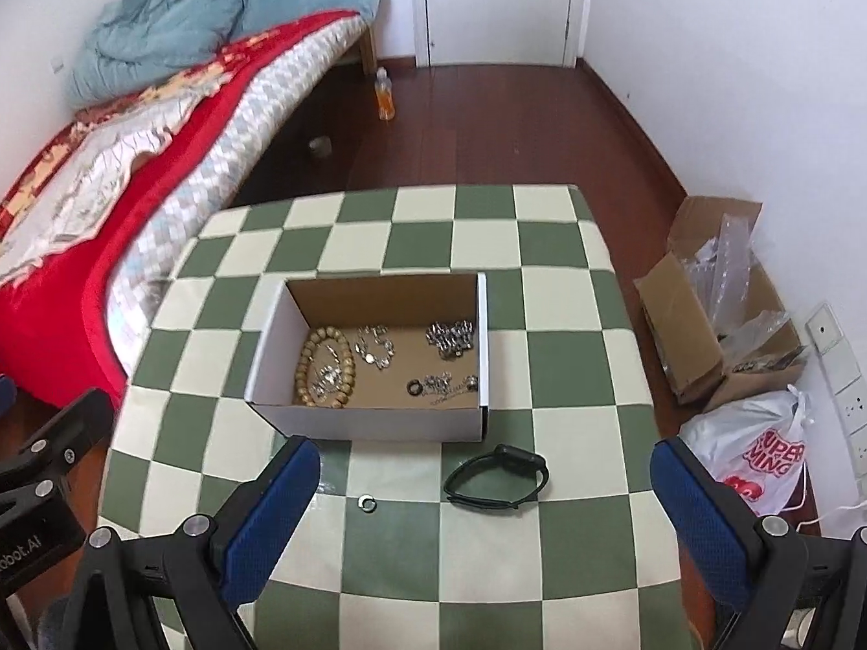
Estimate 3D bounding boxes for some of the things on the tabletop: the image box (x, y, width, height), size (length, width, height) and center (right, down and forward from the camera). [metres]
- black bracelet: [443, 444, 106, 66], [0.074, 0.043, 0.032], [0.044, 0.115, 0.281] m

